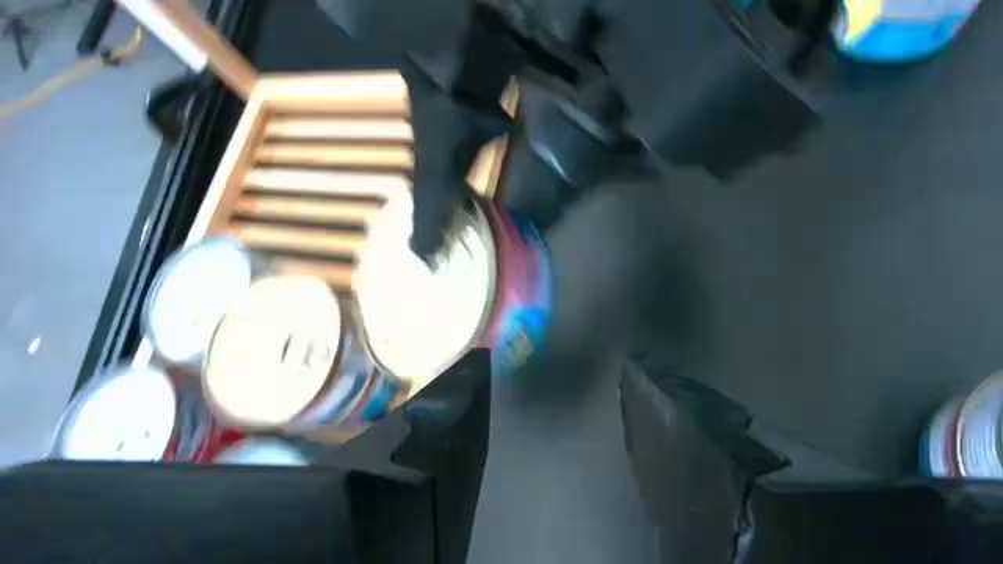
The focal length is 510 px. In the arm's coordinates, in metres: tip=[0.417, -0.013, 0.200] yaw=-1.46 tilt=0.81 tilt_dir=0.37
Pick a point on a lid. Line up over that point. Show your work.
Lid: at (423, 290)
Where the gripper would land: (618, 463)
Gap right in the picture ≈ -0.062 m
Gap up in the picture ≈ 0.054 m
Picture right, in the arm's axes = (cos(yaw), sin(yaw)) = (cos(-1.46), sin(-1.46)) = (0.111, -0.994)
Picture up, in the arm's axes = (-sin(yaw), cos(yaw)) = (0.994, 0.111)
Move = gap right × picture right + gap up × picture up = -0.062 × (0.111, -0.994) + 0.054 × (0.994, 0.111) = (0.047, 0.068) m
Target = tip + move = (0.417, -0.013) + (0.047, 0.068) = (0.464, 0.055) m
Length of the move = √(0.047² + 0.068²) = 0.083 m
Lined up already (within 0.02 m)? 0.083 ≥ 0.02, so no
